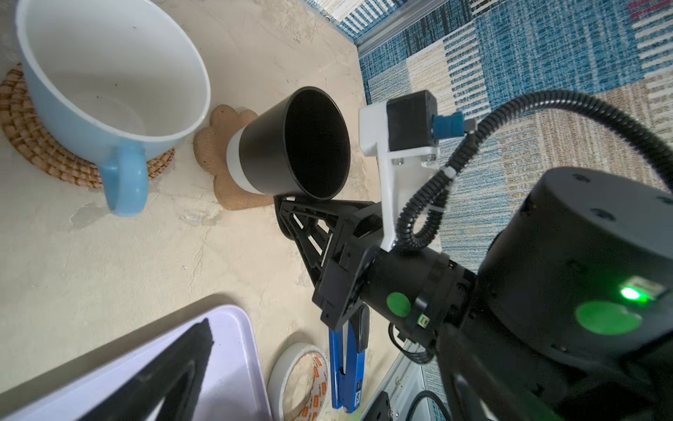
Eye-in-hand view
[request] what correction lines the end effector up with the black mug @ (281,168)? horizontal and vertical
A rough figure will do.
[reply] 3 centimeters to the left, 3 centimeters up
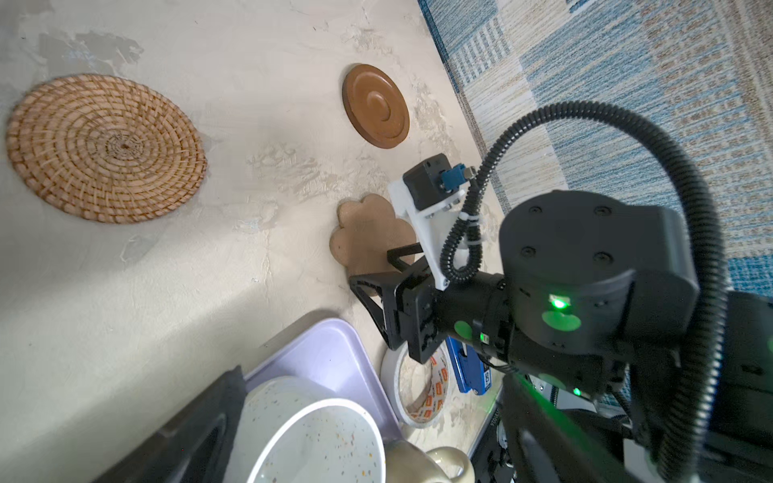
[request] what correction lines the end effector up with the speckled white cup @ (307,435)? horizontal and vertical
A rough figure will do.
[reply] 5 centimeters to the left, 16 centimeters down
